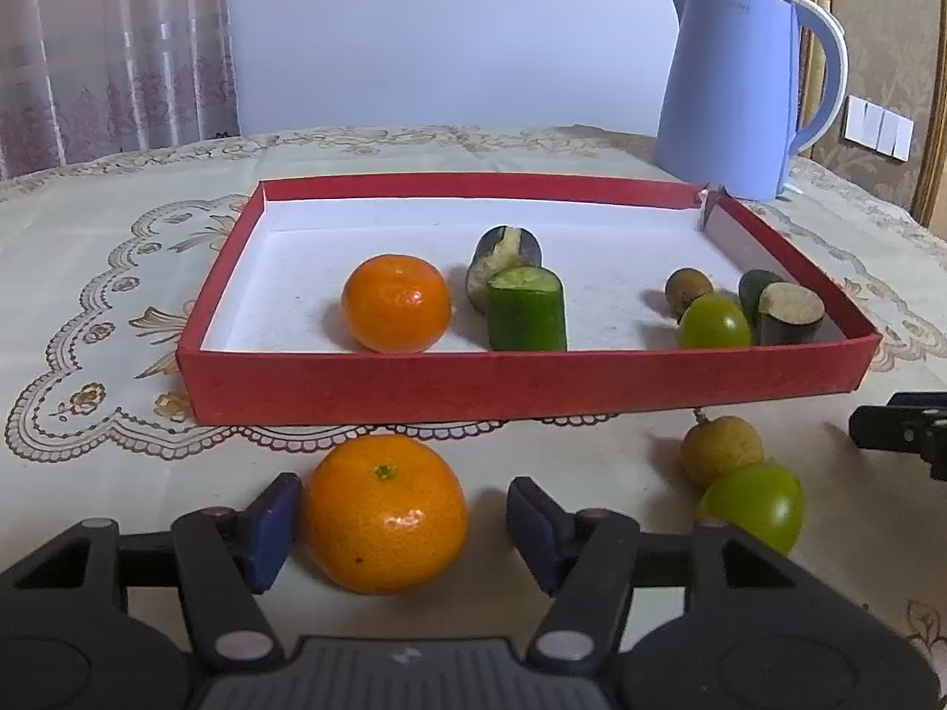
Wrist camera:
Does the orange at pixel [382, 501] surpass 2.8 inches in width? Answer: no
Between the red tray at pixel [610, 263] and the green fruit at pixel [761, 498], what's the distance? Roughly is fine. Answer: 8 inches
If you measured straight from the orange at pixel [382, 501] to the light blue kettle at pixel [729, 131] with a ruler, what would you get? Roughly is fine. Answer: 21 inches
